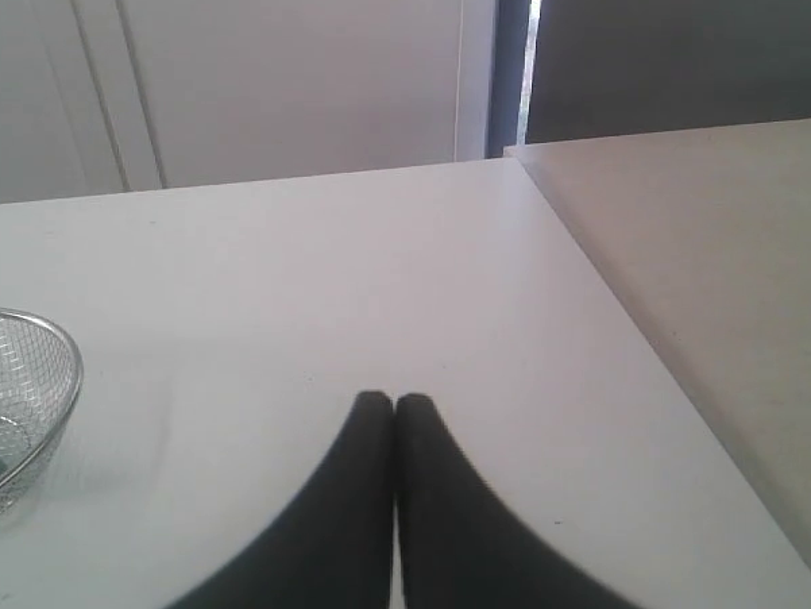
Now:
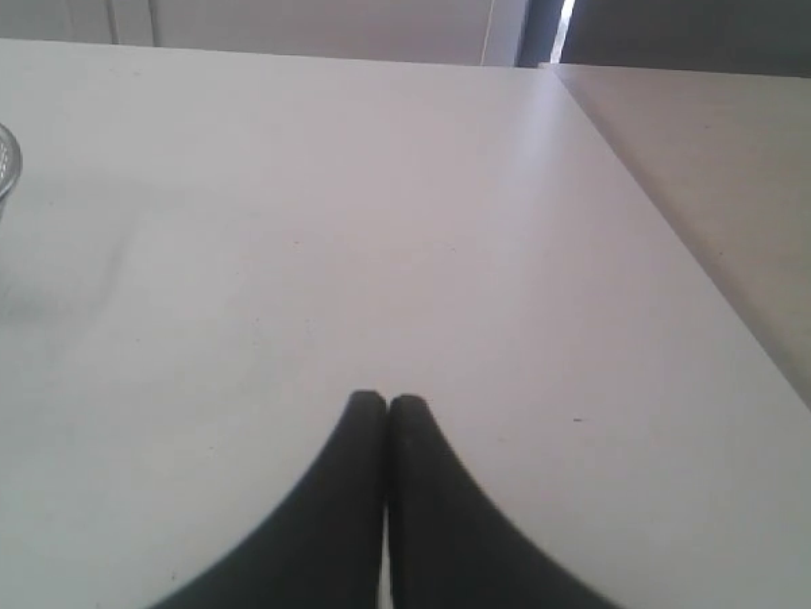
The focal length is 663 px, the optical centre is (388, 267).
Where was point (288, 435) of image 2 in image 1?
hidden
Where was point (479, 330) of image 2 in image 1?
[474, 445]
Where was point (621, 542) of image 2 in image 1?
out of view
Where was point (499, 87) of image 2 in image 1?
[469, 183]
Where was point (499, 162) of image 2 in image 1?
[476, 267]
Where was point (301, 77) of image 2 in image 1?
[294, 199]
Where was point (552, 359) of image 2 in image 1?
[536, 466]
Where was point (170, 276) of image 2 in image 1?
[212, 428]
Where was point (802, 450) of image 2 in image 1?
[744, 524]
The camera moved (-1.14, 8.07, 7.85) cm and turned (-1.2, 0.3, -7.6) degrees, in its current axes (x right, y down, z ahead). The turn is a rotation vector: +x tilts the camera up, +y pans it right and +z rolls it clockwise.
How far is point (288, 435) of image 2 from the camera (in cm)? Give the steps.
Match in image 1: hidden, so can't triangulate
Estimated depth ≈ 30.4 cm
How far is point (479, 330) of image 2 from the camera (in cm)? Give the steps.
Match in image 1: (474, 445)
Lens distortion: small
Without the rotation = (474, 445) rotated by (1.2, -0.3, 7.6) degrees = (447, 440)
Shift in y = 440 - 330 = 110 px
Pixels from centre = 440 - 267 = 173 px
Depth = (focal length * move down - pixels from centre * move ahead) / shift = (663 * 8.07 - 173 * 7.85) / 110 = (5350.41 - 1358.05) / 110 = 3992.36 / 110 = 36.3 cm
